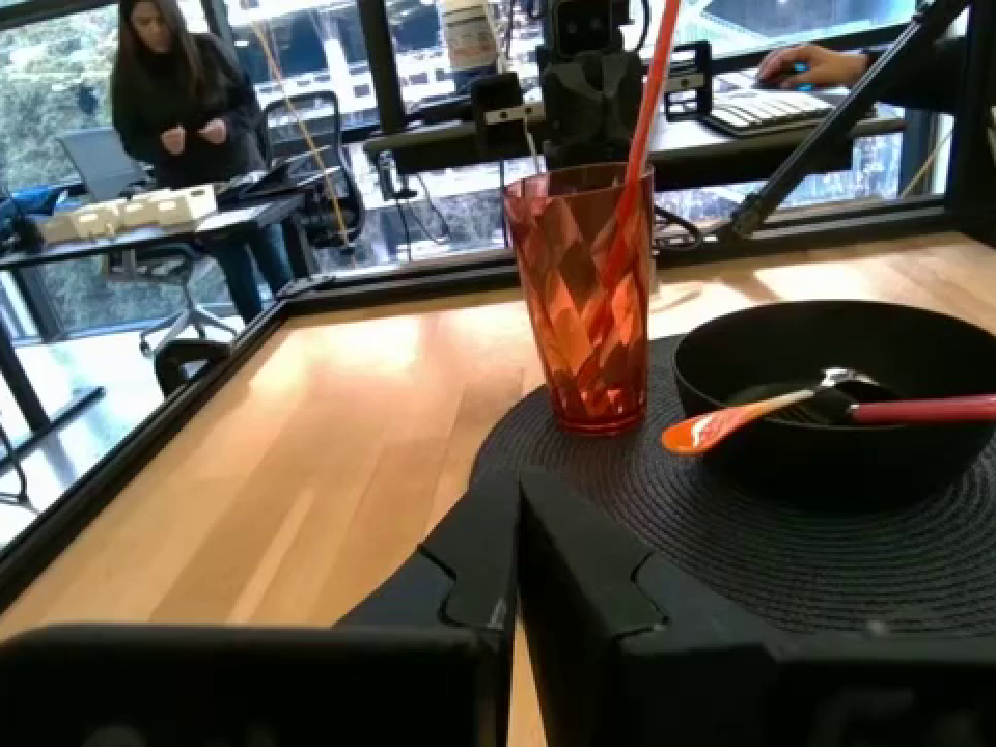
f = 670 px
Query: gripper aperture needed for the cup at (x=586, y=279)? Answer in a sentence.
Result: That'd be about 77 mm.
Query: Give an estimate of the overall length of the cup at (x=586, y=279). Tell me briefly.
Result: Around 179 mm long.
